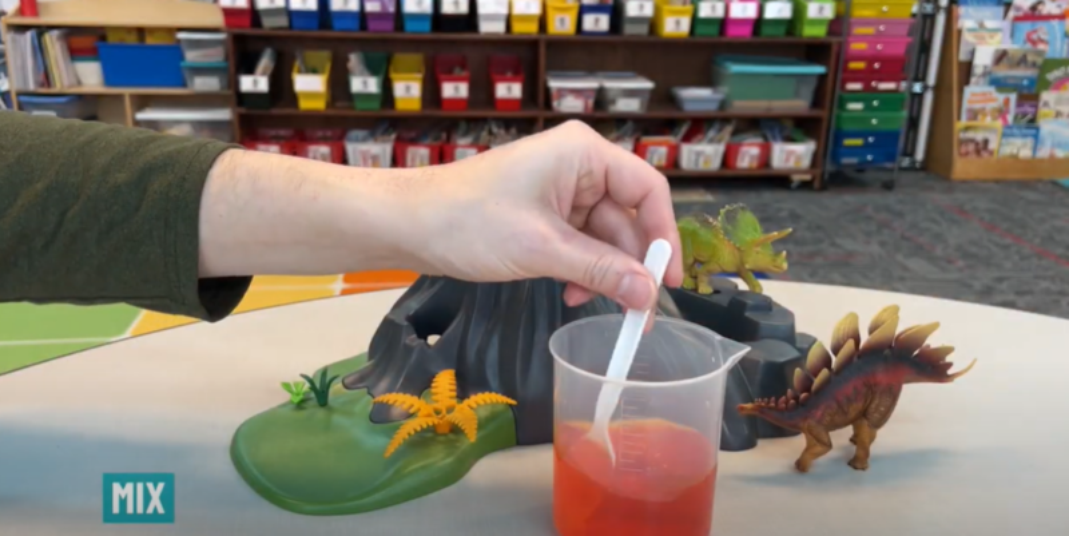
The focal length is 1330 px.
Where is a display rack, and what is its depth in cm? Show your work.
Pixel: (537, 66)
Endpoints: (233, 71), (831, 87)
Span in the image = sqrt((831 - 233)^2 + (87 - 71)^2) = 598 px
Real span ≈ 196.4 cm
Depth = focal length * real span / span in the image = 1330 * 196.4 / 598 = 436.8 cm
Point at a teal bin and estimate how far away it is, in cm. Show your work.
Pixel: (766, 82)
Endpoints: (712, 78), (815, 86)
Span in the image = sqrt((815 - 712)^2 + (86 - 78)^2) = 103 px
Real span ≈ 33.3 cm
Depth = focal length * real span / span in the image = 1330 * 33.3 / 103 = 430.0 cm
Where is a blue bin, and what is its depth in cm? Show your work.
Pixel: (140, 64)
Endpoints: (100, 62), (181, 68)
Span in the image = sqrt((181 - 100)^2 + (68 - 62)^2) = 81 px
Real span ≈ 24.8 cm
Depth = focal length * real span / span in the image = 1330 * 24.8 / 81 = 407.2 cm
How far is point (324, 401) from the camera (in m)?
1.84
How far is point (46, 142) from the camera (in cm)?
164.0
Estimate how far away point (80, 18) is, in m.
4.07
